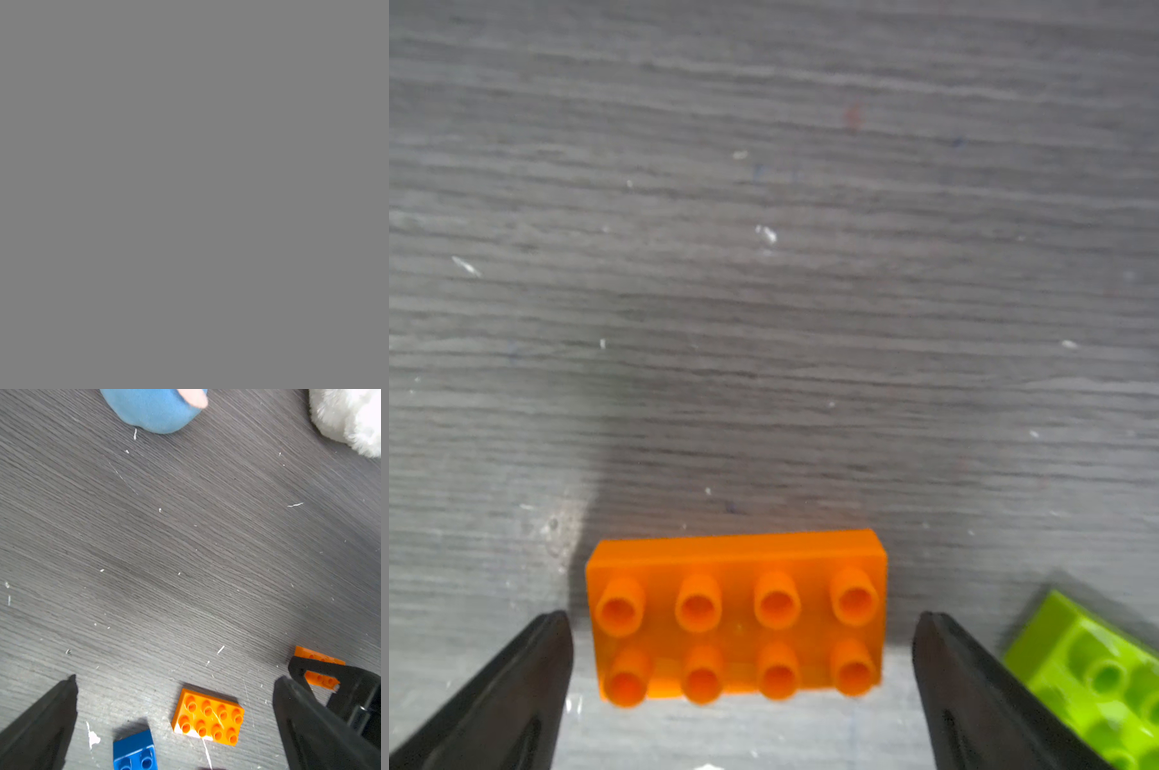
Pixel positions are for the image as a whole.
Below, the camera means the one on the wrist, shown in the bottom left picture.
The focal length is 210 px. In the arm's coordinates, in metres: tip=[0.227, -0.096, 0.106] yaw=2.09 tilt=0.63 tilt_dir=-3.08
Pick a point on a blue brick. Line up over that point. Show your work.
Blue brick: at (135, 749)
Spot straight below the gripper: (137, 645)
Offset right in the picture ~ -0.004 m
Offset up in the picture ~ -0.069 m
Picture right, in the arm's axes = (cos(yaw), sin(yaw)) = (cos(2.09), sin(2.09)) = (-0.496, 0.868)
Picture up, in the arm's axes = (-sin(yaw), cos(yaw)) = (-0.868, -0.496)
Move = offset right * picture right + offset up * picture up = -0.004 * (-0.496, 0.868) + (-0.069) * (-0.868, -0.496) = (0.062, 0.031) m
Goal = tip + move = (0.227, -0.096) + (0.062, 0.031) = (0.289, -0.065) m
Distance to move = sqrt(0.062**2 + 0.031**2) = 0.069 m
Lined up to begin with (within 0.02 m)? 0.069 >= 0.02, so no
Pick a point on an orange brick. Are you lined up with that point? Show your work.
Orange brick: at (208, 715)
Spot straight below the gripper: (137, 645)
Offset right in the picture ~ 0.060 m
Offset up in the picture ~ -0.058 m
Picture right, in the arm's axes = (cos(yaw), sin(yaw)) = (cos(2.09), sin(2.09)) = (-0.496, 0.868)
Picture up, in the arm's axes = (-sin(yaw), cos(yaw)) = (-0.868, -0.496)
Move = offset right * picture right + offset up * picture up = 0.060 * (-0.496, 0.868) + (-0.058) * (-0.868, -0.496) = (0.021, 0.081) m
Goal = tip + move = (0.227, -0.096) + (0.021, 0.081) = (0.248, -0.015) m
Distance to move = sqrt(0.021**2 + 0.081**2) = 0.084 m
Lined up (within 0.02 m)? 0.084 >= 0.02, so no
